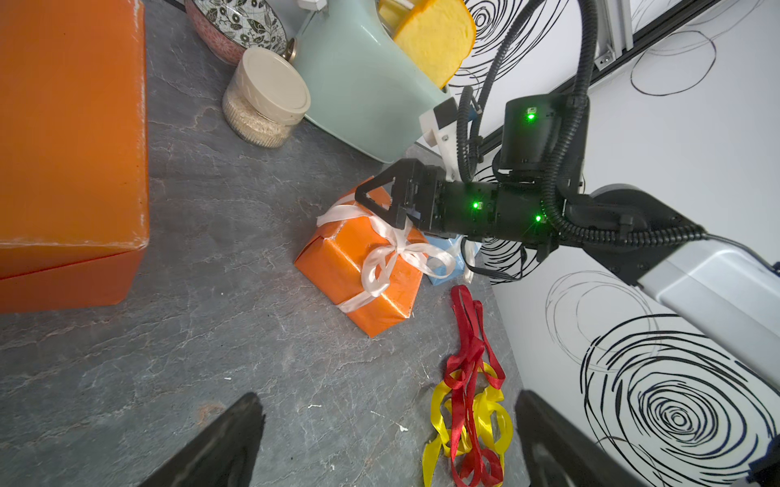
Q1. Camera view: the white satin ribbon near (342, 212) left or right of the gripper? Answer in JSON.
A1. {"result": "left"}

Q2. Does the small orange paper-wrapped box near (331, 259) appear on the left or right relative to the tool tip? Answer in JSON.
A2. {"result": "left"}

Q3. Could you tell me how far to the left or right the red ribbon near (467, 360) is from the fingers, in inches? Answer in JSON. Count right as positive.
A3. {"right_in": 5.5}

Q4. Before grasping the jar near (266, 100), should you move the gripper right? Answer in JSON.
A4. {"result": false}

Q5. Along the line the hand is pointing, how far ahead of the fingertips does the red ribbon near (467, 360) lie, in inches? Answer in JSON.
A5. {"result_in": 10.9}

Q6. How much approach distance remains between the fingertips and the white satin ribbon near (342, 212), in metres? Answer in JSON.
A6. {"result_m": 0.232}

